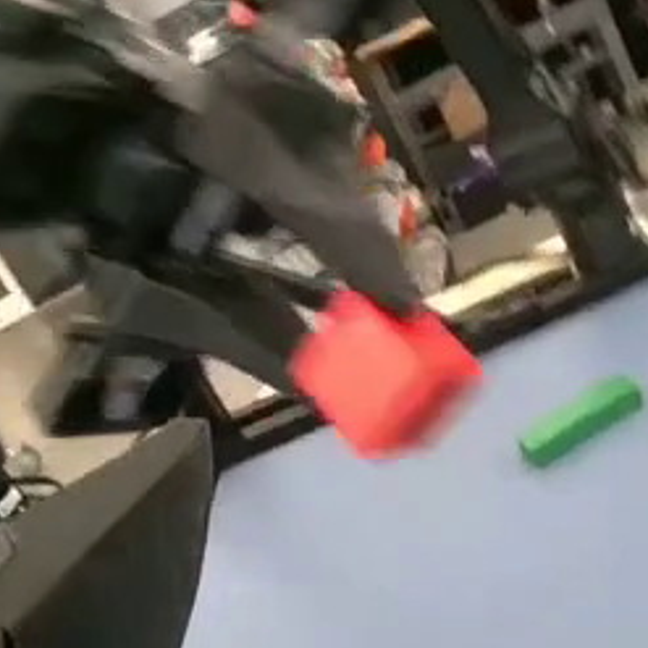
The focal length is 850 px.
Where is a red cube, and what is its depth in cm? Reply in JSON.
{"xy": [389, 376], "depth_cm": 21.0}
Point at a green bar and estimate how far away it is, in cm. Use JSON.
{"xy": [583, 421], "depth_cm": 47.6}
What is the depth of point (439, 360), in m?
0.215
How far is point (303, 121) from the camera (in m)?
0.238
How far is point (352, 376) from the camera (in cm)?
21.6
